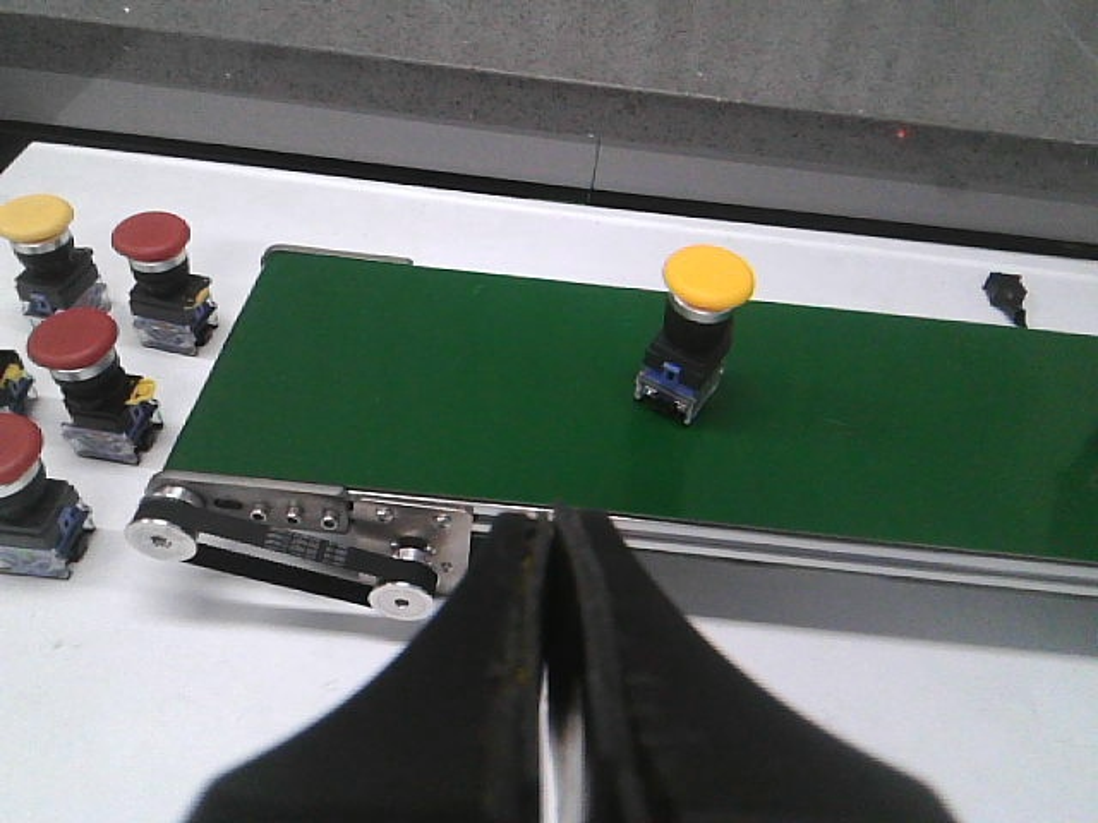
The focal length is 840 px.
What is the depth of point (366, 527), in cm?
35.1
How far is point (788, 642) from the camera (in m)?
0.389
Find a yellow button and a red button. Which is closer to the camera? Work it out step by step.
Yellow button: at (711, 278), depth ≈ 33.6 cm
Red button: at (150, 235), depth ≈ 43.3 cm
Comparison: 33.6 < 43.3
Answer: yellow button
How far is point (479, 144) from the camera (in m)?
0.597
